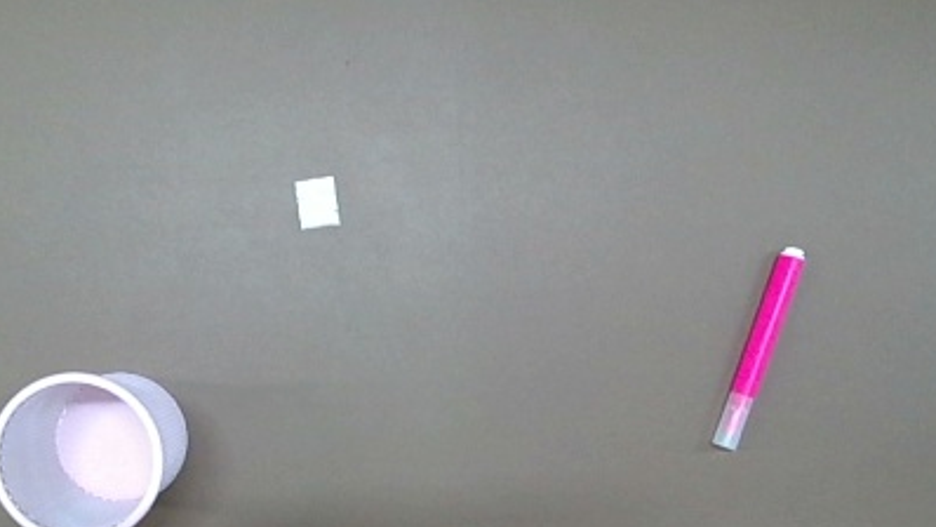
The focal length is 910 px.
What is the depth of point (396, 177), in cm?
55.7
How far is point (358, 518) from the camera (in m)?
0.576
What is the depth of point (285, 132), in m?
0.552
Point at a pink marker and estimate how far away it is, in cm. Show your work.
Location: (784, 276)
Edge pixels: (723, 449), (796, 247)
Apparent span = √((796 − 723)² + (449 − 247)²) = 215 px
Physical span ≈ 13.2 cm
Distance = focal length × physical span / apparent span = 910 × 13.2 / 215 = 55.9 cm
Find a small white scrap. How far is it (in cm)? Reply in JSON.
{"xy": [313, 194], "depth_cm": 55.6}
